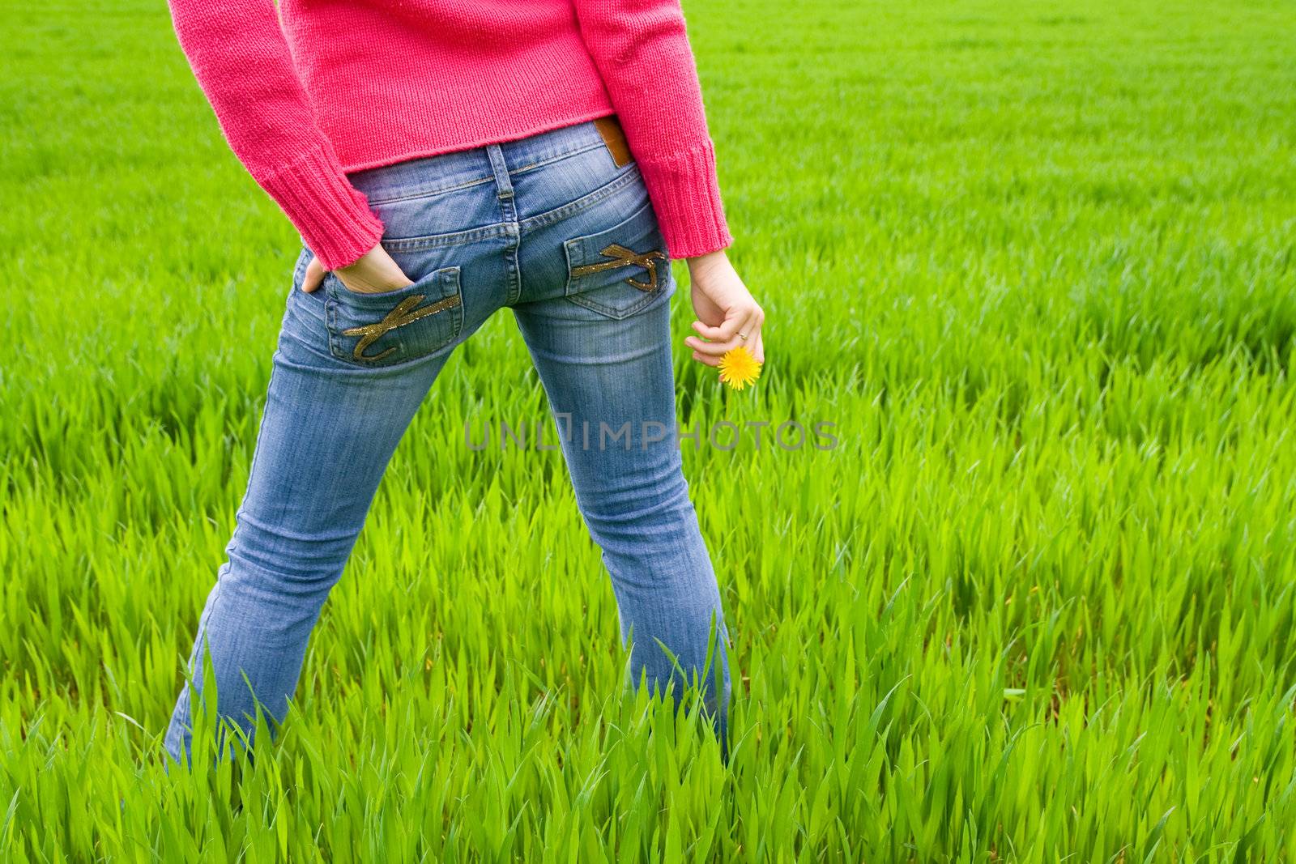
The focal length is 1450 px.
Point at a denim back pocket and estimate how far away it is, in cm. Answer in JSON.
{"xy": [394, 320], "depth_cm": 160.0}
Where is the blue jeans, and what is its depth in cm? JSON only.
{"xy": [388, 367], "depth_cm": 165.6}
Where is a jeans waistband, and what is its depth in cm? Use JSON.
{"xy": [477, 163], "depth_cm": 159.0}
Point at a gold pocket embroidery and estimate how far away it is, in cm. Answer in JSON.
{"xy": [395, 321], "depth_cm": 160.1}
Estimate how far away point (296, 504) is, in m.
1.724
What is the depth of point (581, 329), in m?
1.722
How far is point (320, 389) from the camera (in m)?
1.657
